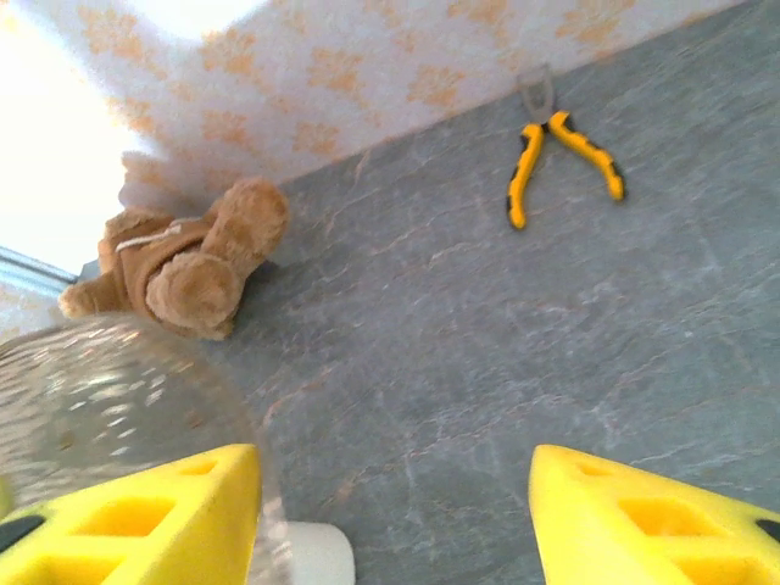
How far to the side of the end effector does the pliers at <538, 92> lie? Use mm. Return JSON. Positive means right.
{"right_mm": 127}
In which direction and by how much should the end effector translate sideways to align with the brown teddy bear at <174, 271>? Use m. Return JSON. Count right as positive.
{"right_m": -0.181}
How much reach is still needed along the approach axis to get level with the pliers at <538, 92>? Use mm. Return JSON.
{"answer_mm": 387}
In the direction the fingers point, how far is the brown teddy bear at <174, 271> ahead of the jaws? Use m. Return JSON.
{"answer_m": 0.287}
